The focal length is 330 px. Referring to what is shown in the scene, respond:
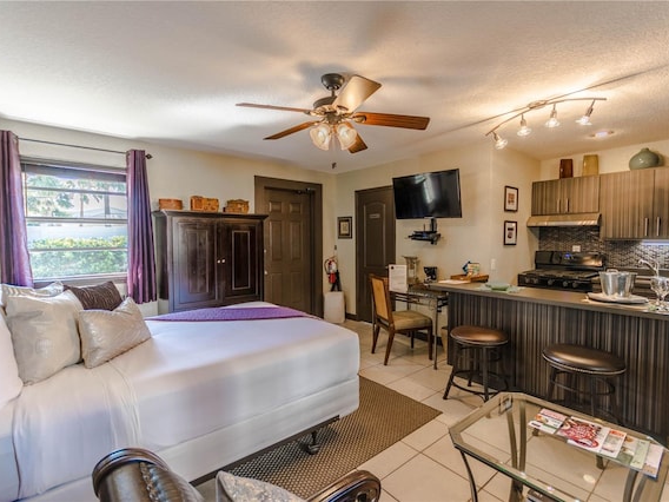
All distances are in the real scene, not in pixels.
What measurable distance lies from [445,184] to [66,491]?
3943 mm

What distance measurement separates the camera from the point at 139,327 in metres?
2.14

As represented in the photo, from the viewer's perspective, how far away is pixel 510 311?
288 cm

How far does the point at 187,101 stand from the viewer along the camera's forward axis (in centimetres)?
276

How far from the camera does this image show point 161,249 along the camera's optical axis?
12.8 feet

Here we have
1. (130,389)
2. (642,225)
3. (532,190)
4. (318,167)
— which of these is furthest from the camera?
(318,167)

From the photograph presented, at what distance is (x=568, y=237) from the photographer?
14.5 feet

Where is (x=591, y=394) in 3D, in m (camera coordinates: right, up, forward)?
(1.69, -0.94, 2.07)

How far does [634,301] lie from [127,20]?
11.7 feet

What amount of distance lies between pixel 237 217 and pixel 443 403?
3.09 m

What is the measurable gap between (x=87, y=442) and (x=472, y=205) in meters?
3.96

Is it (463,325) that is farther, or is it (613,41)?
(463,325)

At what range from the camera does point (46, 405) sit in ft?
4.69

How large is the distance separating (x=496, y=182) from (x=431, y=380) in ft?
7.82

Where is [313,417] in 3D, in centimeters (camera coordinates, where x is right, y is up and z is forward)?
(-13, -111, 217)

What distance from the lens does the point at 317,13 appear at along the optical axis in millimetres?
1639

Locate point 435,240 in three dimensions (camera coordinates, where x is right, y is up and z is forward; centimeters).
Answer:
(135, 13, 429)

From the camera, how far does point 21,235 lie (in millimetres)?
3115

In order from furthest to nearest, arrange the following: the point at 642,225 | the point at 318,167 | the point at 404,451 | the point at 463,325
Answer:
the point at 318,167
the point at 642,225
the point at 463,325
the point at 404,451

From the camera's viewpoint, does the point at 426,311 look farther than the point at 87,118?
Yes

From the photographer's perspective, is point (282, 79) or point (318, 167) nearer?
point (282, 79)

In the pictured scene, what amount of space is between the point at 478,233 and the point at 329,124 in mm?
2424

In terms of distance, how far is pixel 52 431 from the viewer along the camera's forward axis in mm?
1382
